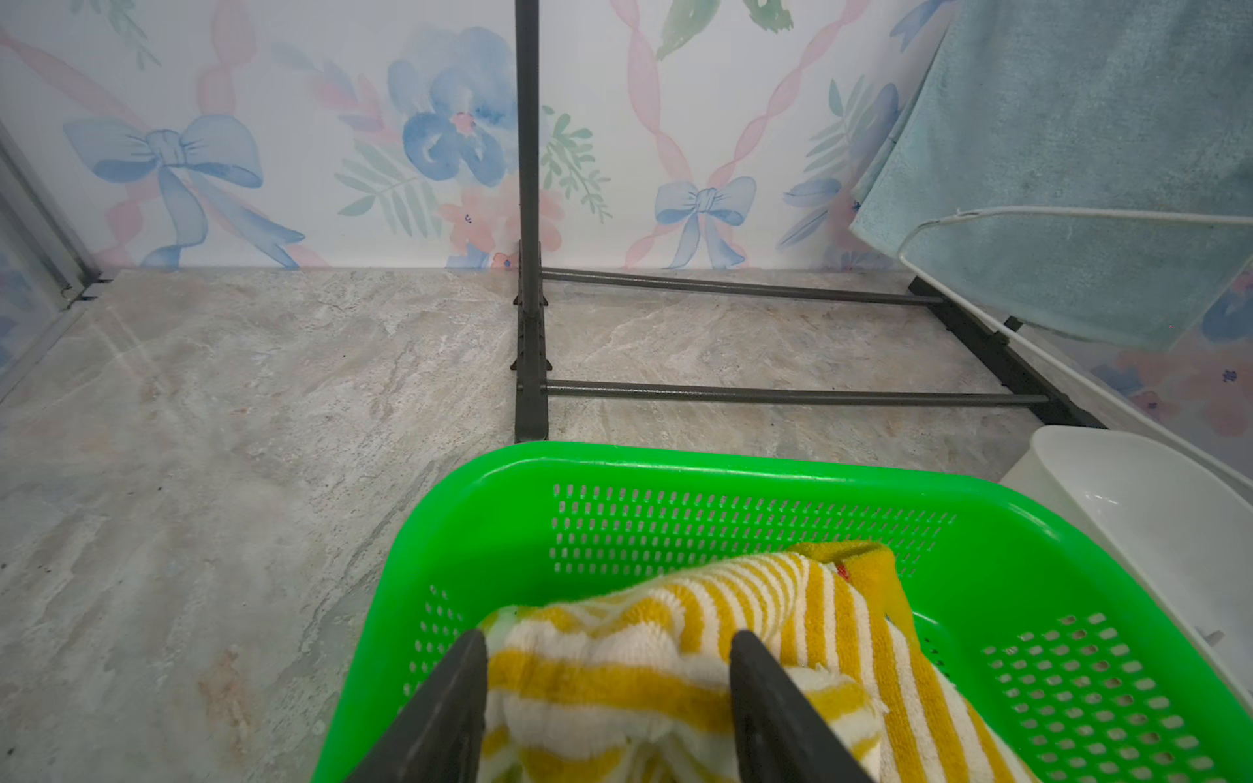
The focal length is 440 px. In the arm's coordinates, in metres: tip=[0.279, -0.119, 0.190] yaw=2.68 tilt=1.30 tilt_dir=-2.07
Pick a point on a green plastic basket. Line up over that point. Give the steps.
Green plastic basket: pixel (550, 523)
Where the gripper would land: (606, 679)
Gap right in the image ≈ -0.021 m
Gap up in the image ≈ 0.101 m
Image right, in the arm's axes = (cos(yaw), sin(yaw)) = (cos(2.68), sin(2.68)) = (-0.895, 0.445)
Image up, in the arm's axes = (-sin(yaw), cos(yaw)) = (-0.445, -0.895)
Move = gap right × image right + gap up × image up = -0.021 × (-0.895, 0.445) + 0.101 × (-0.445, -0.895) = (-0.026, -0.100) m
Target = tip + move = (0.279, -0.119) + (-0.026, -0.100) = (0.253, -0.219) m
Length of the move = √((-0.026)² + (-0.100)²) = 0.103 m
Lined up to begin with (within 0.02 m)? 0.103 ≥ 0.02, so no
